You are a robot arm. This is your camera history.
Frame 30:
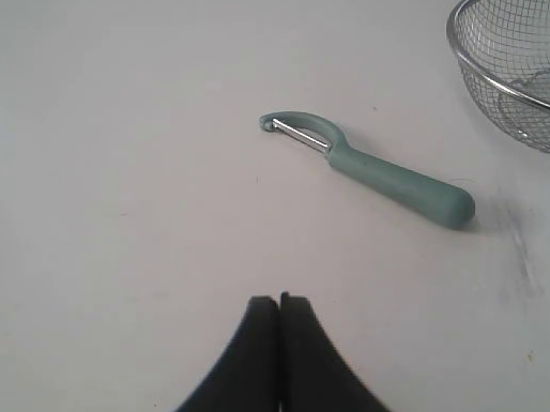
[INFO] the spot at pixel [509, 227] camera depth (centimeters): 31.9
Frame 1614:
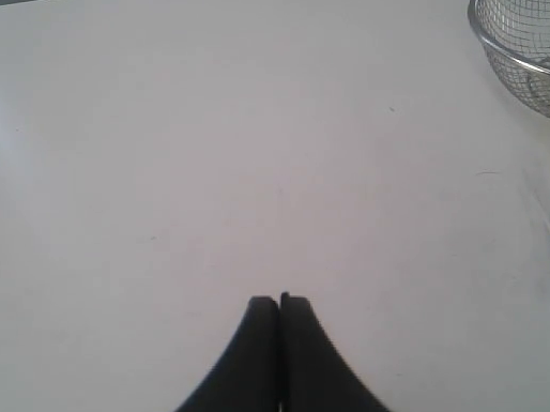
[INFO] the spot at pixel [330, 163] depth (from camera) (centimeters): 36.1
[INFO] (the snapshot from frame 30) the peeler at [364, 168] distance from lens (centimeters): 33.4
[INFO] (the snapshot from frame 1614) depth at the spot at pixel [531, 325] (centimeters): 25.4
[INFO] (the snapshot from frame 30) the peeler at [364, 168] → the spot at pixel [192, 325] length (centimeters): 14.7
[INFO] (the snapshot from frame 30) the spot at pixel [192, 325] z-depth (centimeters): 26.3
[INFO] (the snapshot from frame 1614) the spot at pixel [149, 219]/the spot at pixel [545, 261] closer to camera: spot at pixel [545, 261]
